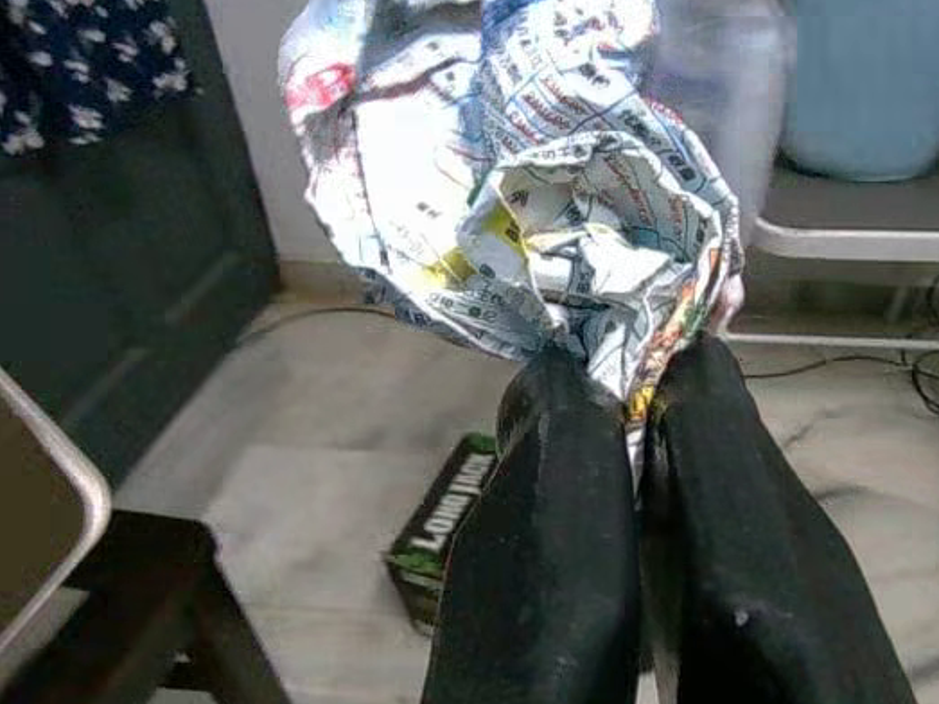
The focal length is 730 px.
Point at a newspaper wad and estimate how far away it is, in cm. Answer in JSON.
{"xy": [525, 205], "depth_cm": 9.0}
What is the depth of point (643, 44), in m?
0.100
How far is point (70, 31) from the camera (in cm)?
86.2
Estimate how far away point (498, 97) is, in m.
0.100
